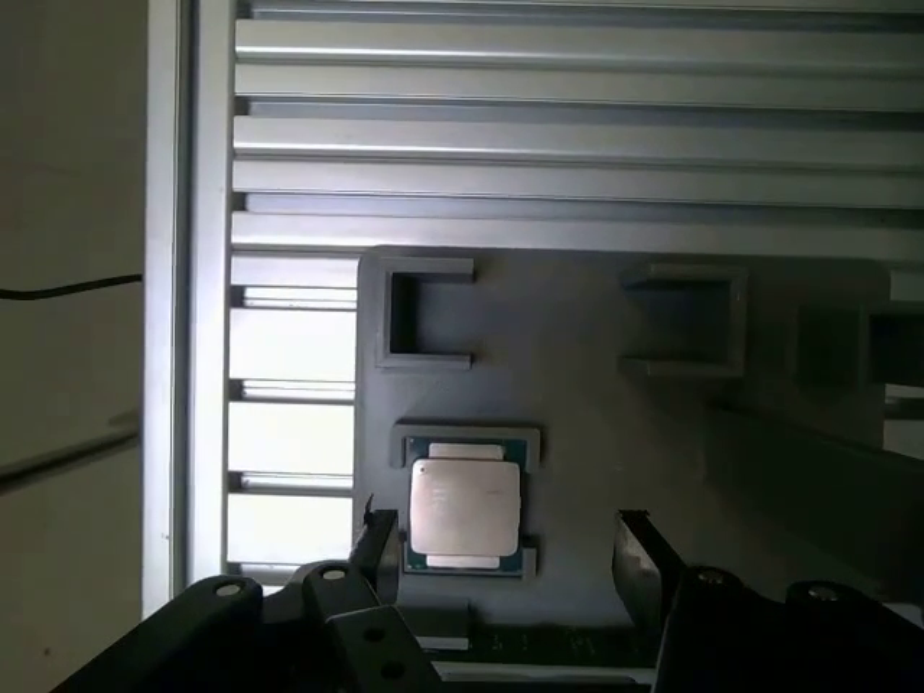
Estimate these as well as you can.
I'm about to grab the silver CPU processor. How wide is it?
about 4.2 cm
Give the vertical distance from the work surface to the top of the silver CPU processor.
about 2.2 cm
